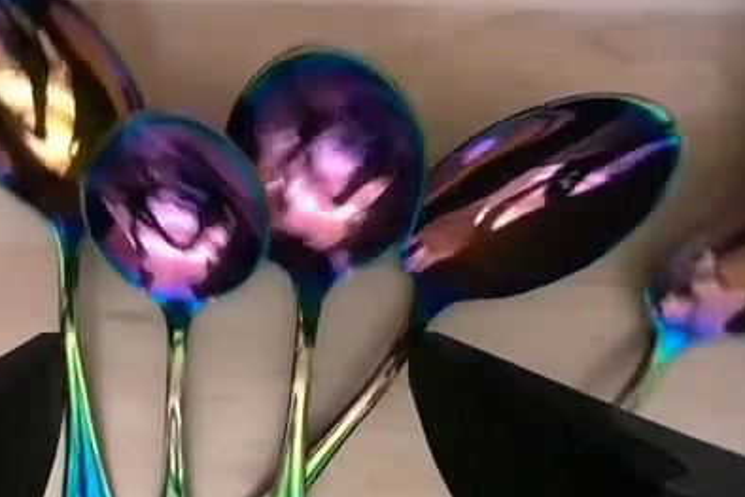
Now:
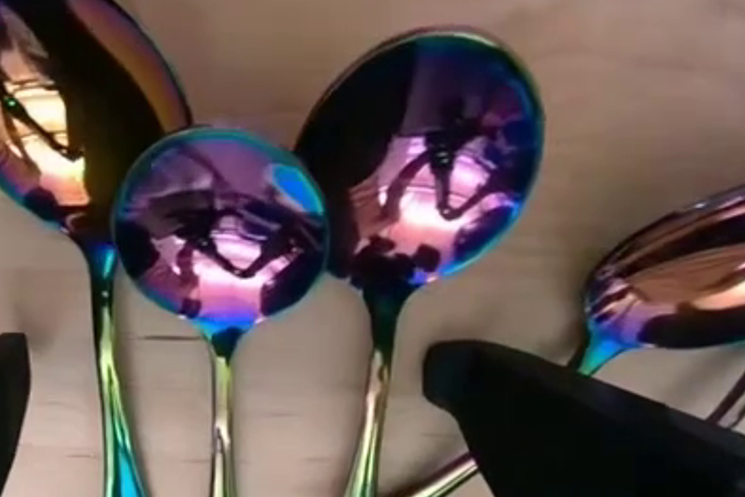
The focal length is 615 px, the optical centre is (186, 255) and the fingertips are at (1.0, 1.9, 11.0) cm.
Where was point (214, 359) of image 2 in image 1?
[169, 337]
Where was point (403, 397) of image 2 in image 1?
[319, 377]
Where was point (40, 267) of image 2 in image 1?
[14, 239]
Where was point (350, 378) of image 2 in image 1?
[278, 362]
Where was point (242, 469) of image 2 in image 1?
[192, 448]
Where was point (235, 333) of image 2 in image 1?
[187, 313]
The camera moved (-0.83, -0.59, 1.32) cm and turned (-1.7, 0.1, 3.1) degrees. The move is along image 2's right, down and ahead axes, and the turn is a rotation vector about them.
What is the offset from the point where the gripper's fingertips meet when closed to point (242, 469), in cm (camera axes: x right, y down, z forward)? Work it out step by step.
In image 1: (192, 448)
Lens distortion: small
Corrected for the turn = (192, 448) rotated by (1.7, -0.1, -3.1) degrees = (201, 428)
Disparity in x = 201 - 242 = -41 px
Pixels from centre = 201 - 186 = 15 px
Depth = (focal length · move right - pixels from centre · move ahead) / disparity = (615 · (-0.83) - 15 · 1.32) / (-41) = (-510.45 - 19.8) / (-41) = -530.25 / (-41) = 12.9 cm
Right of the camera = (x - centre x) · depth / focal length = (242 - 186) · 12.9 / 615 = 1.2 cm
Down from the camera = (y - centre y) · depth / focal length = (469 - 255) · 12.9 / 615 = 4.5 cm
Offset = (right, down, depth) - fingertips = (1.2, 4.5, 12.9) - (1.0, 1.9, 11.0) = (0.2, 2.6, 1.9) cm
Between the fingers? no
